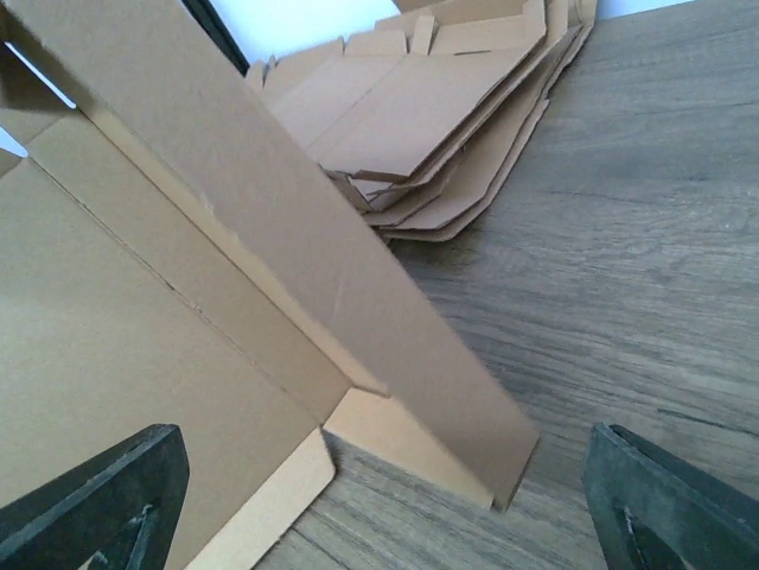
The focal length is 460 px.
(1) Along the approach vector, what's the offset from the TCP to the box @ column 193, row 282?
(A) 74 millimetres (B) 130 millimetres (C) 24 millimetres (D) 42 millimetres
Solution: B
(2) Say whether the arm needs to shift left or right to align with the box @ column 193, row 282.
(A) right (B) left
Solution: B
